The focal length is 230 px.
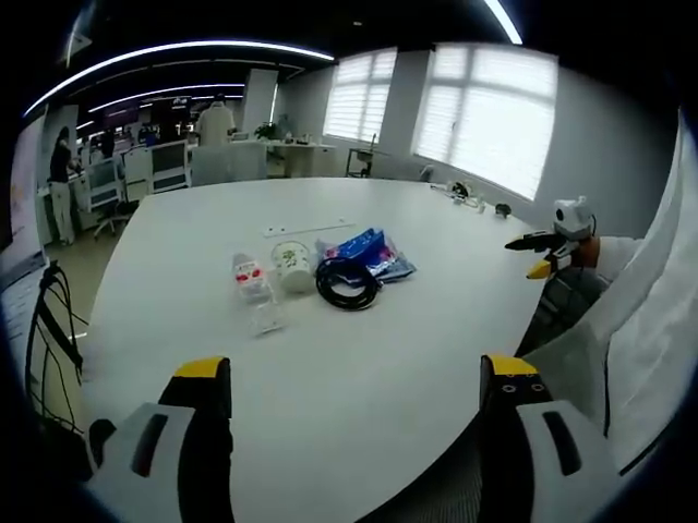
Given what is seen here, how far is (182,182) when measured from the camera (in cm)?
179.4

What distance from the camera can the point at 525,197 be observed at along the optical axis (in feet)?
5.984

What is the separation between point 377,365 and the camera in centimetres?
30.0

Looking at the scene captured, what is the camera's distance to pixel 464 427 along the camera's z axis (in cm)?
21.6

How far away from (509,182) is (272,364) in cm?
260.2

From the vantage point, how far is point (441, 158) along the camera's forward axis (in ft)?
8.337

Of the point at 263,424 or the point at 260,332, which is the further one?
the point at 260,332

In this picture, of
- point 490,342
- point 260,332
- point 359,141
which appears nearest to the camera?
point 260,332

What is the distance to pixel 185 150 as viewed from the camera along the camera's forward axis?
1.653m

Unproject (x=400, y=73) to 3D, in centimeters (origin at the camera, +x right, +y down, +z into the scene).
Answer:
(67.3, -275.2, 253.5)

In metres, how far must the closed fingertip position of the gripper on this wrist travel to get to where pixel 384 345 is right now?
0.230

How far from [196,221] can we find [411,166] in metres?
1.739

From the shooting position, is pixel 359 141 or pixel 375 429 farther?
pixel 359 141

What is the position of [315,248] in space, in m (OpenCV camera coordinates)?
(-0.095, -0.025, 0.548)

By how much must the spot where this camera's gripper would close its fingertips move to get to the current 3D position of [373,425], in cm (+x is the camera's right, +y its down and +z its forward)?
(2.4, 14.5, 9.4)

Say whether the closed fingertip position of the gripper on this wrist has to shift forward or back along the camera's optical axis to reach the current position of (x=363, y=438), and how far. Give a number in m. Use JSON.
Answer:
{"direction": "forward", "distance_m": 0.078}

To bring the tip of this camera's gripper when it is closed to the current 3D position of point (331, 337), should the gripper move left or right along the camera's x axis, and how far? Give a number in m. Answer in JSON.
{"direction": "left", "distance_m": 0.034}

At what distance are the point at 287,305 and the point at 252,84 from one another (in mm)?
6276

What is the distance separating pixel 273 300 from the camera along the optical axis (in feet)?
1.058

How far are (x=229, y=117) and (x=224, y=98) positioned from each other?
0.913ft

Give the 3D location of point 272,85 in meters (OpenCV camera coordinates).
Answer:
(-2.162, -4.516, 4.421)

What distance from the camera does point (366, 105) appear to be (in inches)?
129.31

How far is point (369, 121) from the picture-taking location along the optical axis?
334.2 centimetres

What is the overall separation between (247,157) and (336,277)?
1.071 m

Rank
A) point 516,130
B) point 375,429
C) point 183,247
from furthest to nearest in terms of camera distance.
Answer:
point 516,130 > point 183,247 > point 375,429

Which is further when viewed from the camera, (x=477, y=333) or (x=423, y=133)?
(x=423, y=133)

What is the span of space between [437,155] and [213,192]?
103.21 inches
